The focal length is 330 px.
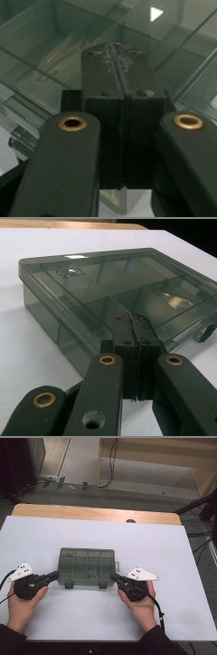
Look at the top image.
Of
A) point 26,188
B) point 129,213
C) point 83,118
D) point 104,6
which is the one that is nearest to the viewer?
point 26,188

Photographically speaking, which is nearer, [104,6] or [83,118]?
[83,118]

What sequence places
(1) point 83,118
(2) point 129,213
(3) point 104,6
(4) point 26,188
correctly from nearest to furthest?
(4) point 26,188, (1) point 83,118, (2) point 129,213, (3) point 104,6

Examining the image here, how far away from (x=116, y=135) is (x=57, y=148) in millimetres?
23

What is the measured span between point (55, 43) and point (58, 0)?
0.028 metres

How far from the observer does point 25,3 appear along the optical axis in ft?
0.651

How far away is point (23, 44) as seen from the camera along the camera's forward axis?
176 millimetres

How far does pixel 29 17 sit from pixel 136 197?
10.6 cm

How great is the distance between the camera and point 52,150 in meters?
0.065

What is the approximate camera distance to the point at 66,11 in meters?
0.178

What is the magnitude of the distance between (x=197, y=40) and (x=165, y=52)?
0.015 m

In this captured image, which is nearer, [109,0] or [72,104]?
[72,104]

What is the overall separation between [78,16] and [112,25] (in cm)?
2.5

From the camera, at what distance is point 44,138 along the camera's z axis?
0.226 feet

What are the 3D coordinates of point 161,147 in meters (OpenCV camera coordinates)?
(0.012, 0.009, 0.076)

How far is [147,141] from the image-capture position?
8.7cm

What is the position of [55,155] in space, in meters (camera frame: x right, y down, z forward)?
(-0.010, 0.009, 0.064)

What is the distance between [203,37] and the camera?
0.148 metres

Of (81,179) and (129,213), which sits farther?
(129,213)

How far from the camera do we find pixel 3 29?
0.532ft

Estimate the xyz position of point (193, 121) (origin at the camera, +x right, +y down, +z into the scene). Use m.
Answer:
(0.019, 0.003, 0.078)

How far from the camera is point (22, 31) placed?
0.567 feet
